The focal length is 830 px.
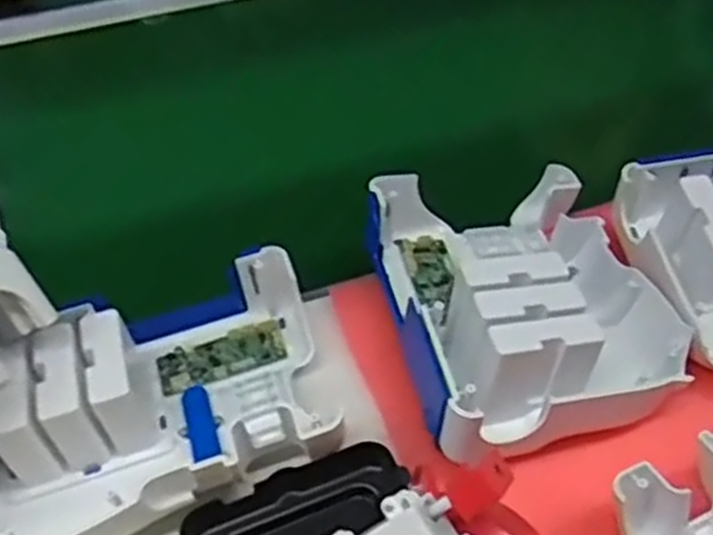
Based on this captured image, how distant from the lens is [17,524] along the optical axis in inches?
16.58

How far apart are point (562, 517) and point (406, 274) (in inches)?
6.89

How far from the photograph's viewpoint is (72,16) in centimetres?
86.6

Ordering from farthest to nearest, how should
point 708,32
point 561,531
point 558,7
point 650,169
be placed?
point 558,7 > point 708,32 > point 650,169 > point 561,531

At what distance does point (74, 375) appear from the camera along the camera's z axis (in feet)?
1.386

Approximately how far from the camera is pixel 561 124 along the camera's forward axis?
3.419 ft

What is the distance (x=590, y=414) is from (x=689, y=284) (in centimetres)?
12.5

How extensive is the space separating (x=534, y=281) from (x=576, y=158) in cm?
68.3

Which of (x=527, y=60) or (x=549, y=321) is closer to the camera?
(x=549, y=321)

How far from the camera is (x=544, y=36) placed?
0.978 metres

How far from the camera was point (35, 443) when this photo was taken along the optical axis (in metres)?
0.414

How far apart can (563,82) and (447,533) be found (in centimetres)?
78.8

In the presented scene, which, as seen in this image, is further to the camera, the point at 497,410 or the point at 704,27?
the point at 704,27

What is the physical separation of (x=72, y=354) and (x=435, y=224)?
0.231 metres

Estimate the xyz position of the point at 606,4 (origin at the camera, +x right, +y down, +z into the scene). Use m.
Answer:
(0.275, -0.289, 0.890)

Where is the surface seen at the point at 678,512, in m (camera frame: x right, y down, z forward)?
(0.156, 0.118, 0.382)

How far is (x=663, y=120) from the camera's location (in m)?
0.933

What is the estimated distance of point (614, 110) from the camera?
971mm

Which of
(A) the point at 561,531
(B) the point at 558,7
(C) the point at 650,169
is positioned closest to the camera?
(A) the point at 561,531

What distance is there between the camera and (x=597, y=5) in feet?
2.945

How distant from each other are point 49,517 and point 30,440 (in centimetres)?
4.2

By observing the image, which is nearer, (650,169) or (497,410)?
(497,410)

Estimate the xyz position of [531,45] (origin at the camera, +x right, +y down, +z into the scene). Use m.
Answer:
(0.215, -0.271, 0.999)
